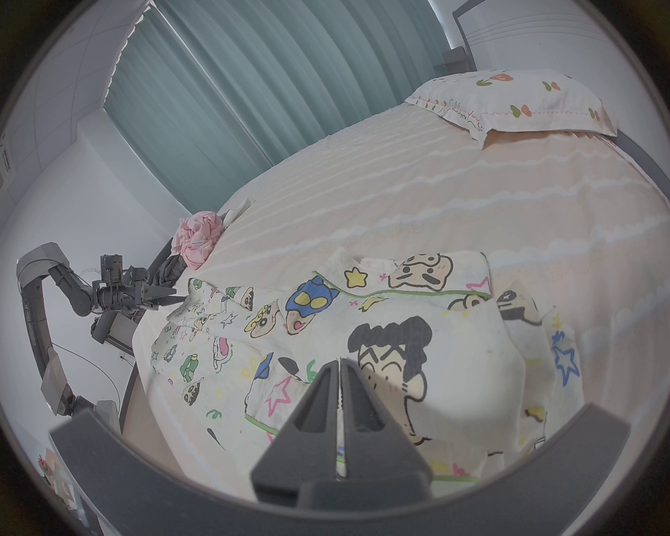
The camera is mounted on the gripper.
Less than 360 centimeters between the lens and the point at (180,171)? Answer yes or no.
Yes.

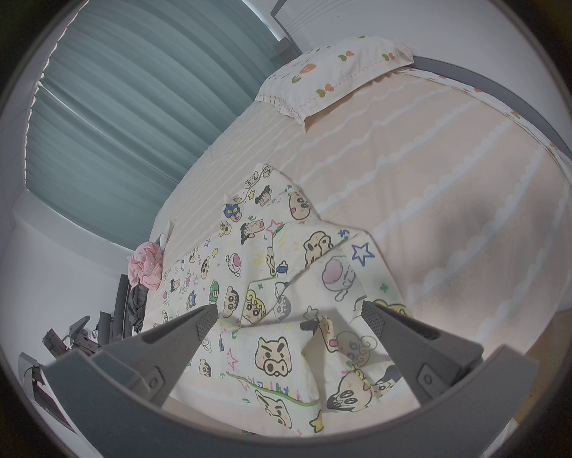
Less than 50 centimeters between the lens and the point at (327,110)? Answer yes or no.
Yes.

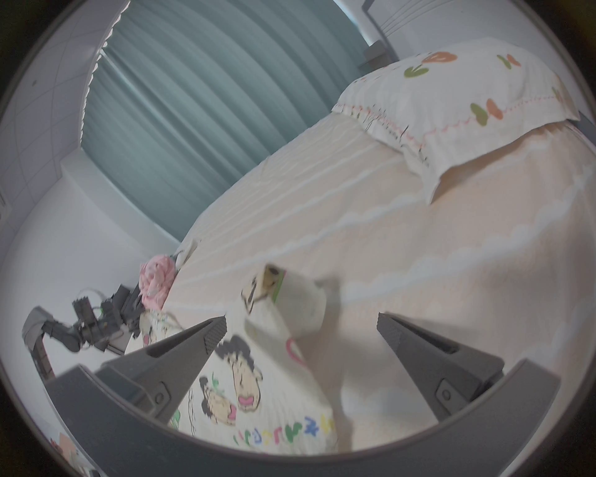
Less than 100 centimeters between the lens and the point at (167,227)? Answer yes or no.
No.

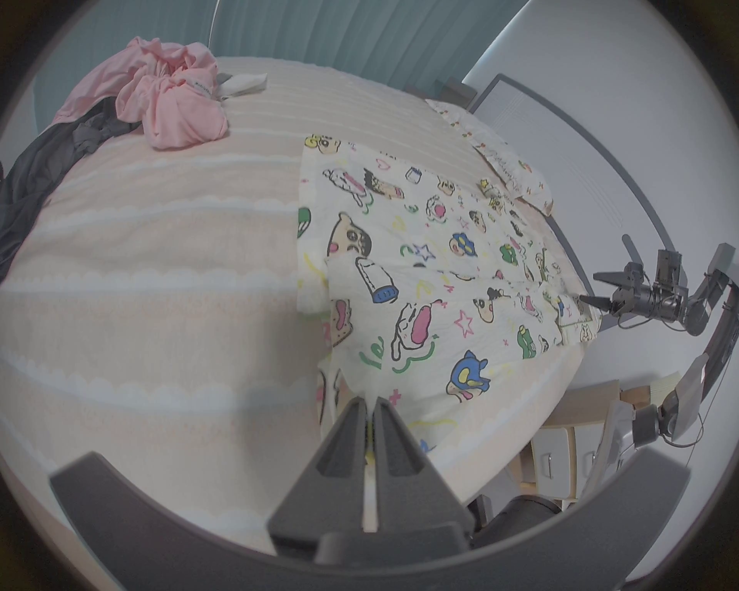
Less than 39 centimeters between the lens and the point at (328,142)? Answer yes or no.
Yes.

